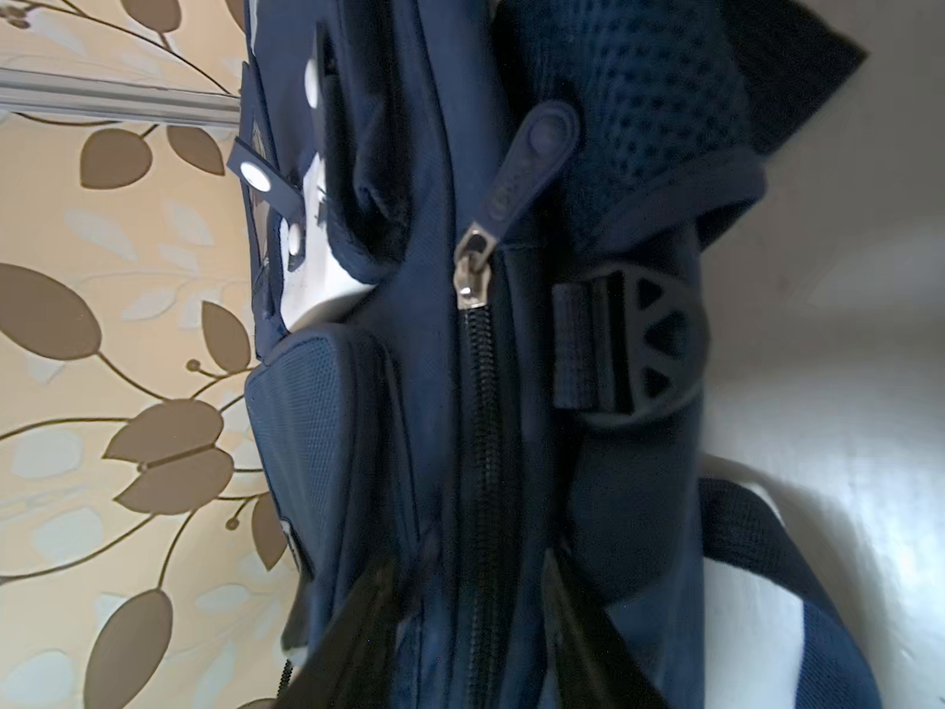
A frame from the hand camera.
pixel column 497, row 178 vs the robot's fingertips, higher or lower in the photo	higher
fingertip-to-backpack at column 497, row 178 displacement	0.3 inches to the right, 3.2 inches up and 1.3 inches forward
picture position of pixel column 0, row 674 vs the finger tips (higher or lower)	lower
